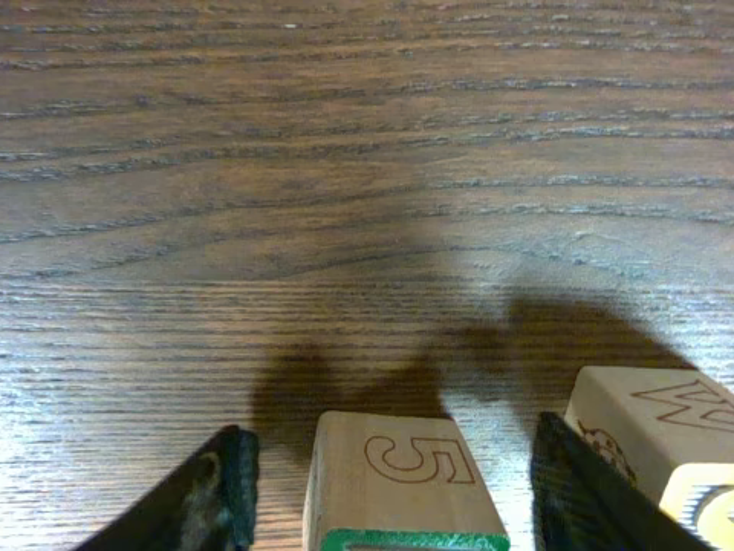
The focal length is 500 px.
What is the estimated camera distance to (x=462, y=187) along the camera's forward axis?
9.0 cm

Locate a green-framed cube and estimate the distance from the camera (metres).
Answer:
(399, 469), 0.084 metres

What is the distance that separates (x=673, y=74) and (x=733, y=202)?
0.096 feet

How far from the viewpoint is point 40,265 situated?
0.286 ft

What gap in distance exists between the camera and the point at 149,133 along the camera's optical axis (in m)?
0.08

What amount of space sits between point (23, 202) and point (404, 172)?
0.212 feet

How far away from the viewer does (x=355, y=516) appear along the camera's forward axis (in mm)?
74

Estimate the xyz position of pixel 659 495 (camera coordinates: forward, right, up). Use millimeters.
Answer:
(80, 48, -36)

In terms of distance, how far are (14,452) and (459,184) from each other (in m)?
0.10

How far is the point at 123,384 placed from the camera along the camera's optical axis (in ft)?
0.32

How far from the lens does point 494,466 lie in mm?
112

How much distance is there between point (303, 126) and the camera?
0.08 m

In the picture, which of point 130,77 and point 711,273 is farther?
point 711,273

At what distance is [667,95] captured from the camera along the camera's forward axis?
0.09 m

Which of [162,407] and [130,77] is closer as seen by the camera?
[130,77]

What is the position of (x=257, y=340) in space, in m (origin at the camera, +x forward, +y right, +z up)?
(0.096, -0.021, -0.012)

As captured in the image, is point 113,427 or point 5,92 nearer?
point 5,92

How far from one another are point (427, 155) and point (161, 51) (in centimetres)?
4.6
